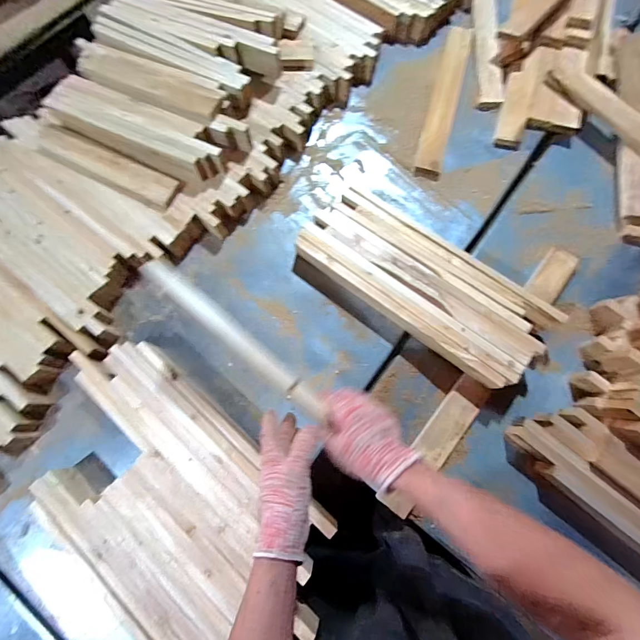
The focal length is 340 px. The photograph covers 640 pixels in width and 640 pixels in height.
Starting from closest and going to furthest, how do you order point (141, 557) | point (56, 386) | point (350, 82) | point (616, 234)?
1. point (141, 557)
2. point (56, 386)
3. point (616, 234)
4. point (350, 82)

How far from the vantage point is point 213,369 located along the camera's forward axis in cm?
68.4

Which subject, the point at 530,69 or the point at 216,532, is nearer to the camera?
the point at 216,532

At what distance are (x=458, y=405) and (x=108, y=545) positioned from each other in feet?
2.15

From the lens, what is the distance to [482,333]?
62.7 centimetres

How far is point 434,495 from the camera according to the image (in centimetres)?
39.8

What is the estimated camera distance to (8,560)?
605mm

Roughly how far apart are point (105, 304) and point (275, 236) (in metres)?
0.38

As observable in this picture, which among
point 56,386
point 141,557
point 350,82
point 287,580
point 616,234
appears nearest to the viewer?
point 287,580

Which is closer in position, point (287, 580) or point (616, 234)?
point (287, 580)

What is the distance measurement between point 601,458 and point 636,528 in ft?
0.44

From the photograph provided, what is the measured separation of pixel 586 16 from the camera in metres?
0.83

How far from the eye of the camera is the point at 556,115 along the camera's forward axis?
31.74 inches

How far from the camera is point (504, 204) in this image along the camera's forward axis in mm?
781

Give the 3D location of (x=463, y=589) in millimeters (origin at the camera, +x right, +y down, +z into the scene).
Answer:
(217, 407, 507)

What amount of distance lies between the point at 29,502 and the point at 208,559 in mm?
346

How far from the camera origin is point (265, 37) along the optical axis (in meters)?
0.74

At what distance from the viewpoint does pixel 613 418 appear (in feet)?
1.97

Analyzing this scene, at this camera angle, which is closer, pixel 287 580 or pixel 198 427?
pixel 287 580

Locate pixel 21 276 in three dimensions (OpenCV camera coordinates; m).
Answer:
(-0.595, -0.087, 0.671)

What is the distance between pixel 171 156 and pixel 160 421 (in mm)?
534

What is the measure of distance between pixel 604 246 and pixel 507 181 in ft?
0.84

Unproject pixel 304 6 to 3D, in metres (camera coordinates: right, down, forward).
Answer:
(-0.038, -0.783, 0.840)
